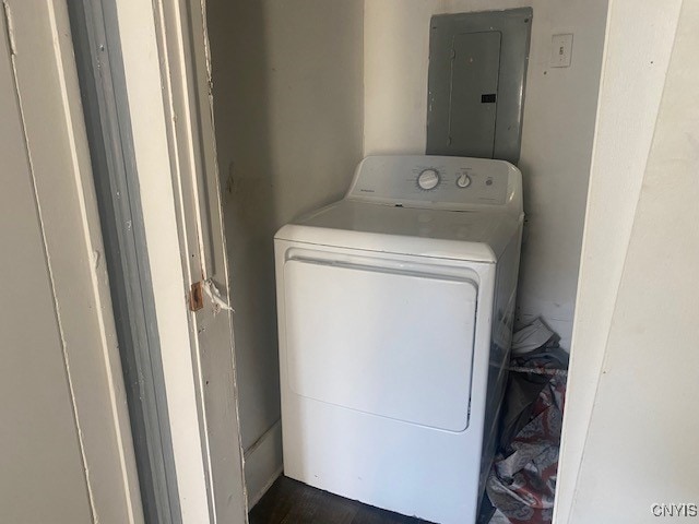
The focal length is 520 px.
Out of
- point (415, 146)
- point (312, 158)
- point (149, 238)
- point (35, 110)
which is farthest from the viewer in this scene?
point (415, 146)

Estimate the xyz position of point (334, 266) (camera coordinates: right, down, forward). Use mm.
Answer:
(-41, 14, 1441)

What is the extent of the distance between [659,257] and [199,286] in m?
0.70

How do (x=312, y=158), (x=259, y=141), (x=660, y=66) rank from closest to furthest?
1. (x=660, y=66)
2. (x=259, y=141)
3. (x=312, y=158)

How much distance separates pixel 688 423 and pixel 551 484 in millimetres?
1058

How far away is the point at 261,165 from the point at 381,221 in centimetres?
40

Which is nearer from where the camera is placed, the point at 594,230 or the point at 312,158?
the point at 594,230

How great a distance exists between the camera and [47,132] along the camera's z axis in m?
0.74

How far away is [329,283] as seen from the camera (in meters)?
1.46

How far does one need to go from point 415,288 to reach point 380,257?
13cm

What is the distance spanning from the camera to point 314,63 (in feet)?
5.67

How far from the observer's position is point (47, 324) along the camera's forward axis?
79 cm

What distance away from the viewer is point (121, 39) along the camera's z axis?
2.59ft

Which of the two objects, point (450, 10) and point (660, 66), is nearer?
point (660, 66)

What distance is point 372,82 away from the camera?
6.96 feet

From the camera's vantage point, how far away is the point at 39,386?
2.60 ft

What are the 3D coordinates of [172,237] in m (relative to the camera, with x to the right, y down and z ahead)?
(-0.29, -0.04, 0.86)

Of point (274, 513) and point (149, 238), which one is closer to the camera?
point (149, 238)

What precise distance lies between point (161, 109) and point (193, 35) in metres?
0.13

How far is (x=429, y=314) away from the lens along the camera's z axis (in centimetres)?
137

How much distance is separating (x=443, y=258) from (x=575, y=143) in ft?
3.01

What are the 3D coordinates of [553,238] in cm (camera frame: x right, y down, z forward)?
(80, -9, 201)

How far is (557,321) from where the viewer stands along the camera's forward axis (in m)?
2.09
